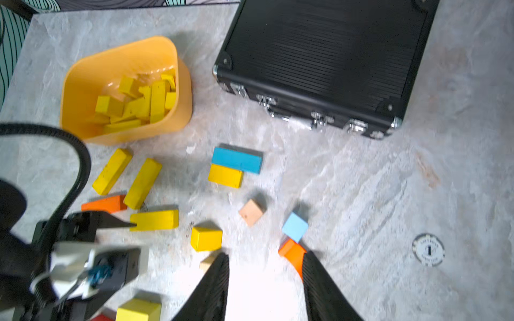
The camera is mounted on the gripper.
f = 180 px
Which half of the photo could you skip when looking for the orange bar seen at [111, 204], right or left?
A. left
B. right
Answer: B
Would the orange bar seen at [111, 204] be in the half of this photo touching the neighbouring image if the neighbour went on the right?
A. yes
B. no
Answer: B
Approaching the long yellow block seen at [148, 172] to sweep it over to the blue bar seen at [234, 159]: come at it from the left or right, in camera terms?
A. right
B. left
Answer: B
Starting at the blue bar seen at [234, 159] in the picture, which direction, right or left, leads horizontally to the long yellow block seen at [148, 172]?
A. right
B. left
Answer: B
